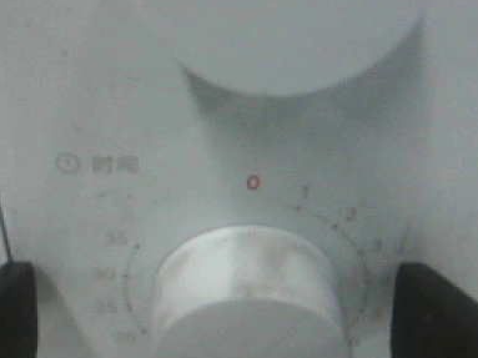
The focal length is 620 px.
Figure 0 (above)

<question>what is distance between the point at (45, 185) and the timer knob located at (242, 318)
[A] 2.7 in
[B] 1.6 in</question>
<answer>B</answer>
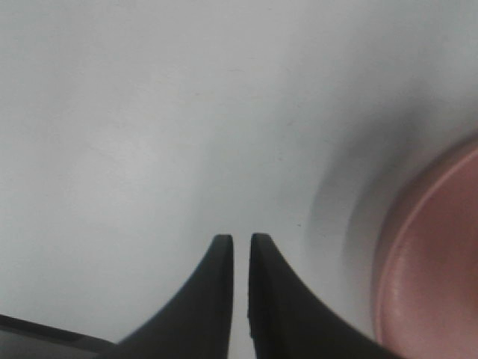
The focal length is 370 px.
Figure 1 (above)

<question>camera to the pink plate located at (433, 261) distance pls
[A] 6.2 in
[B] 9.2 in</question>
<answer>B</answer>
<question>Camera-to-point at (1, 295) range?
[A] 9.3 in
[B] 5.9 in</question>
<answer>A</answer>
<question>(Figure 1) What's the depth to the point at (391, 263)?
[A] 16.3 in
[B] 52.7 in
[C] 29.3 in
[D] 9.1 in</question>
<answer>D</answer>
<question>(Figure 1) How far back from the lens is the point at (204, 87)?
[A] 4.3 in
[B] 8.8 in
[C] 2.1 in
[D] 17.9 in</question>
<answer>B</answer>
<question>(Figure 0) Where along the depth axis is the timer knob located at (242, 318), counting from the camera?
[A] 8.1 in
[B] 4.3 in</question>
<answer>B</answer>
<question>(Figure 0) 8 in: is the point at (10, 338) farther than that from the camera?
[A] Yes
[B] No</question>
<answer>B</answer>
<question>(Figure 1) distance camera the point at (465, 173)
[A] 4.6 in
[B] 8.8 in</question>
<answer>B</answer>
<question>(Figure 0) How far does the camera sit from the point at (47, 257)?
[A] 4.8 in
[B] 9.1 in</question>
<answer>A</answer>
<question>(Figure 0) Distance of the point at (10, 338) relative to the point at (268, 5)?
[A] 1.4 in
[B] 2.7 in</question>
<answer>B</answer>
